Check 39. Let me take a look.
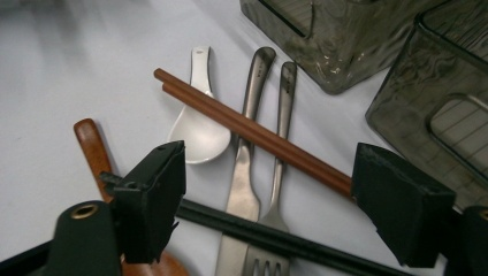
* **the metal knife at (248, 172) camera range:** 164 millimeters
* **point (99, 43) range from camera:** 262 millimeters
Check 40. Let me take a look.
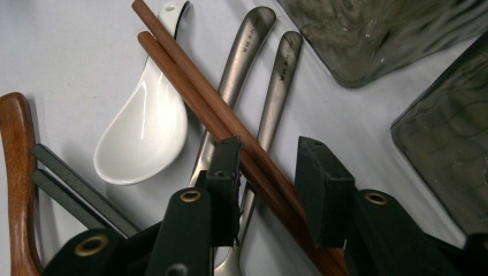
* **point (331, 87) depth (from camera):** 135 millimeters
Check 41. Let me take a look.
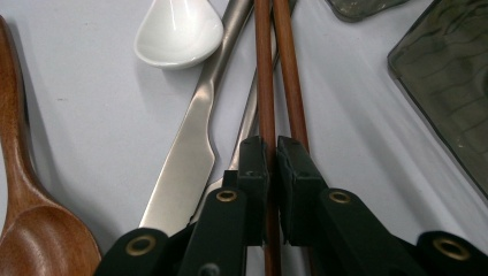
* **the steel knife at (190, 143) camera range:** 113 millimeters
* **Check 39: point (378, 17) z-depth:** 144 millimeters
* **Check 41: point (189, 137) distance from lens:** 114 millimeters
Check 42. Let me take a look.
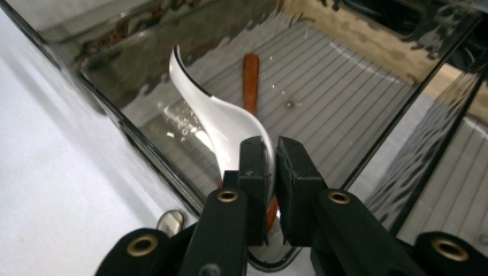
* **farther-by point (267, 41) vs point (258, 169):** 204 millimeters
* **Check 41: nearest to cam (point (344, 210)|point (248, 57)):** point (344, 210)
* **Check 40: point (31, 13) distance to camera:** 192 millimeters
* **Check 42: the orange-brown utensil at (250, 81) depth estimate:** 236 millimeters
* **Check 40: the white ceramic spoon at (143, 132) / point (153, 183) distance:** 26 millimeters
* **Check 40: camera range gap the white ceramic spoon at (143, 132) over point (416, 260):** 80 millimeters
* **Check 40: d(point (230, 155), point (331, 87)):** 81 millimeters
